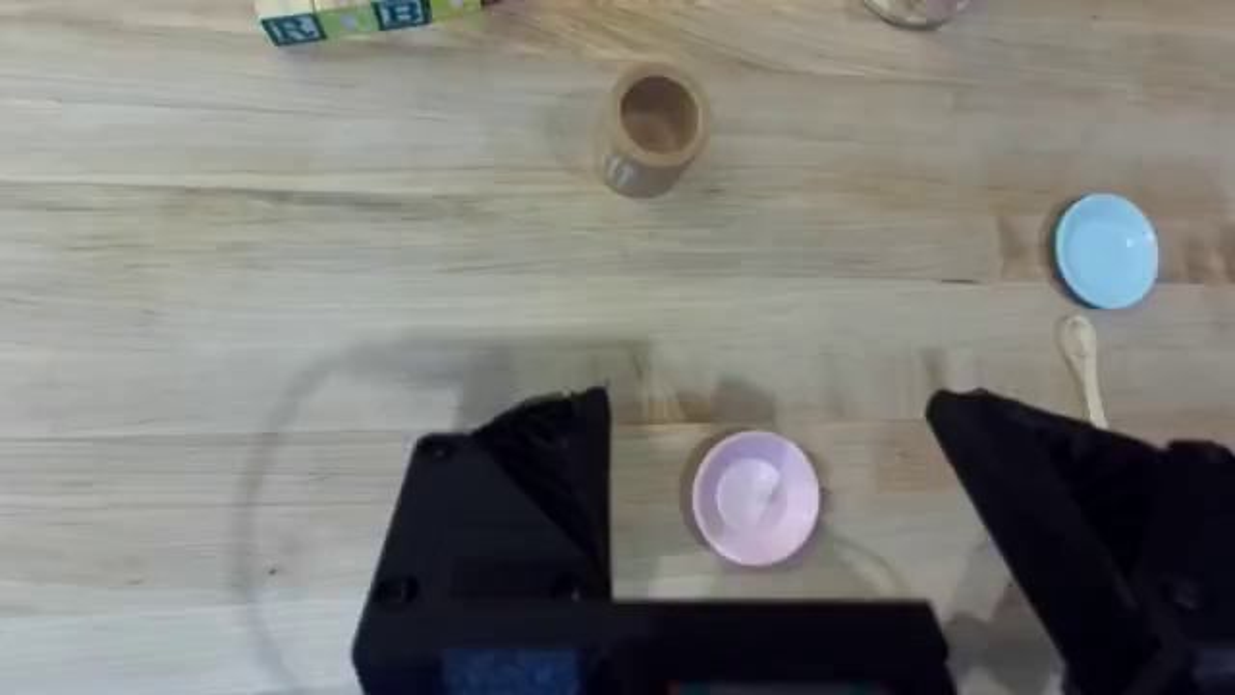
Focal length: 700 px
Operator: Check whether the pink plate near (759, 497) measures more than 0.19m from side to side. Format: JSON
Robot: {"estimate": false}
Operator: Distance, the brown container near (657, 128) to the light blue plate near (1106, 251) in m? Format: JSON
Robot: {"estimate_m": 0.326}
Operator: What's the camera depth reading for the pink plate near (759, 497) in m? Format: JSON
Robot: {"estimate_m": 0.428}
